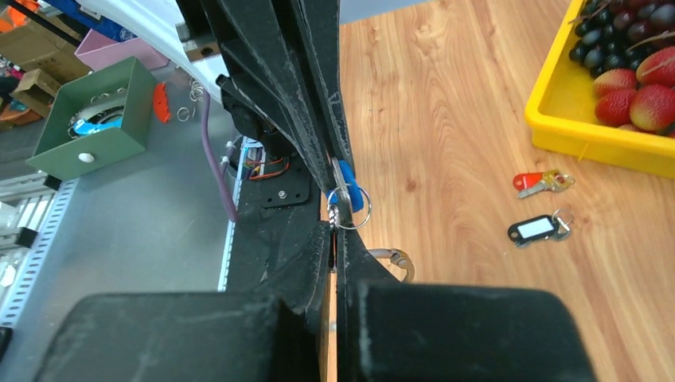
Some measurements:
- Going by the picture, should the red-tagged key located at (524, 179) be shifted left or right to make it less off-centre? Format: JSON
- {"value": "left"}
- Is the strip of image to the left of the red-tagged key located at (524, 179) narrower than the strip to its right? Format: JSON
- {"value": "no"}
